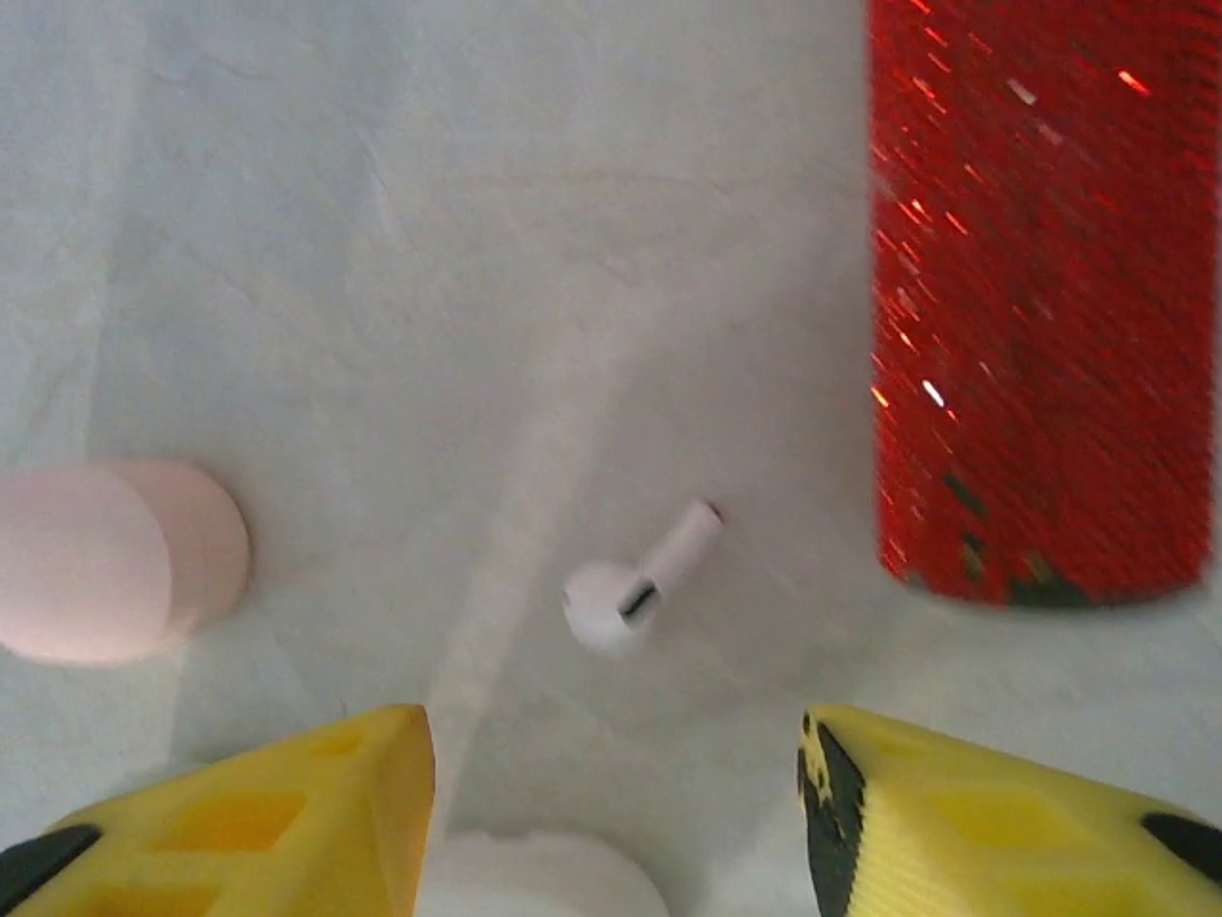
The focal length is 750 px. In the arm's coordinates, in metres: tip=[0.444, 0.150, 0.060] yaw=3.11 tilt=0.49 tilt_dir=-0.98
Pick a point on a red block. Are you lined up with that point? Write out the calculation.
Red block: at (1041, 287)
Going straight down, the gripper lands at: (686, 637)
Error right in the picture ≈ 0.047 m
Error up in the picture ≈ 0.055 m
Picture right, in the arm's axes = (cos(yaw), sin(yaw)) = (cos(3.11), sin(3.11)) = (-1.000, 0.032)
Picture up, in the arm's axes = (-sin(yaw), cos(yaw)) = (-0.032, -1.000)
Move = error right * picture right + error up * picture up = 0.047 * (-1.000, 0.032) + 0.055 * (-0.032, -1.000) = (-0.049, -0.053) m
New position = tip + move = (0.444, 0.150) + (-0.049, -0.053) = (0.395, 0.097) m
Length of the move = sqrt((-0.049)^2 + (-0.053)^2) = 0.072 m
Lined up (within 0.02 m)? 0.072 >= 0.02, so no
